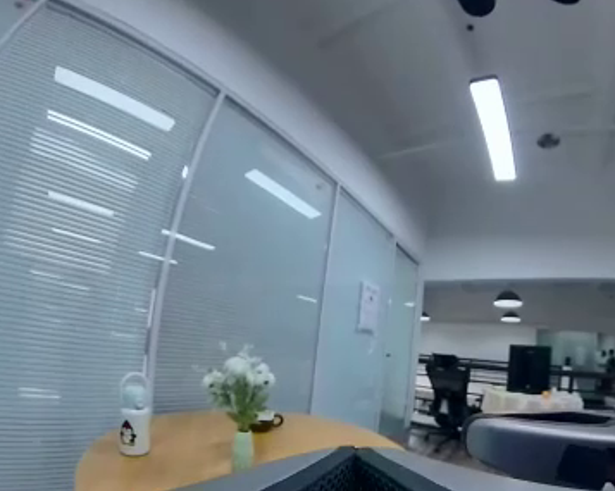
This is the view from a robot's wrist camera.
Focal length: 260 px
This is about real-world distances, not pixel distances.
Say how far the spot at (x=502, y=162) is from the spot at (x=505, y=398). 2.15 m
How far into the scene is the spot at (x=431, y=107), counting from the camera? 2.57 m
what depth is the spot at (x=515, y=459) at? 0.07 m
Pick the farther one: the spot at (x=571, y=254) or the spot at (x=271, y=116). the spot at (x=571, y=254)
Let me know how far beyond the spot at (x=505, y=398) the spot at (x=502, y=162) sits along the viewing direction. 0.46 m
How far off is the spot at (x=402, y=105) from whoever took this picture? 2.67 m
